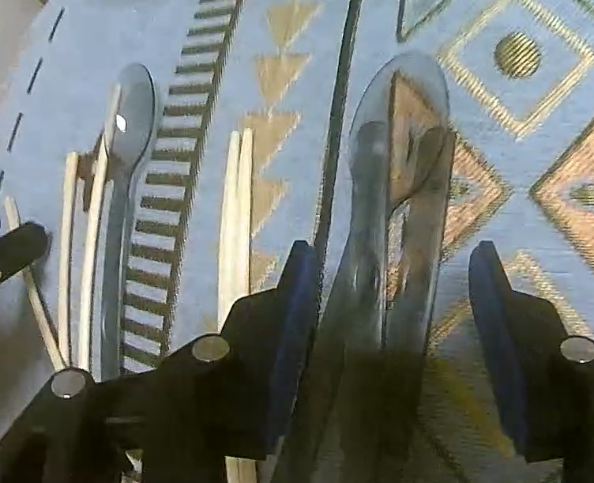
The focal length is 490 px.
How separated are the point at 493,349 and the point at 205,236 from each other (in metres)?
0.121

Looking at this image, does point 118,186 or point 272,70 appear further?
point 118,186

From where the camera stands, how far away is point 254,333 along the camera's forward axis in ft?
0.313

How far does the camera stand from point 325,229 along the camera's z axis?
165 millimetres

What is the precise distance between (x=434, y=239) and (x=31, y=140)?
0.807 ft

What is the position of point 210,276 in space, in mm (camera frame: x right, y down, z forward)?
(-33, 14, 182)

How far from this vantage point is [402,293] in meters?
0.149

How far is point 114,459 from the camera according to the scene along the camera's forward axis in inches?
3.14

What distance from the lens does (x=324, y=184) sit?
0.169 metres

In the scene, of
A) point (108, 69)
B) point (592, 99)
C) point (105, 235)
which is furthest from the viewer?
point (108, 69)

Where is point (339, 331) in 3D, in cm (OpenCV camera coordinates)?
(1.3, 2.9, 15.6)

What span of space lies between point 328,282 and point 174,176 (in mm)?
84

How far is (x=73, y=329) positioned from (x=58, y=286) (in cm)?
2.4

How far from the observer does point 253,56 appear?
0.651 feet

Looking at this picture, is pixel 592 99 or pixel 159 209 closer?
pixel 592 99

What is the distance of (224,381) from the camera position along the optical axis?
3.34 inches

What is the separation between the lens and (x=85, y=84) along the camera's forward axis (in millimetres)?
251

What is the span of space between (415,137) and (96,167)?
156 millimetres

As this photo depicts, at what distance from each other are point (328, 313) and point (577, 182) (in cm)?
8.9

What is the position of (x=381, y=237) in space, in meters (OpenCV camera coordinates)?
(0.027, -0.001, 0.156)

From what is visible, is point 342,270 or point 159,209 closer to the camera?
point 342,270

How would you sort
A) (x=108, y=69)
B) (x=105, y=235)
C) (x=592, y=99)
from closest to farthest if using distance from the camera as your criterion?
(x=592, y=99) → (x=105, y=235) → (x=108, y=69)

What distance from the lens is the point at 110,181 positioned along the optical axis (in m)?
0.220
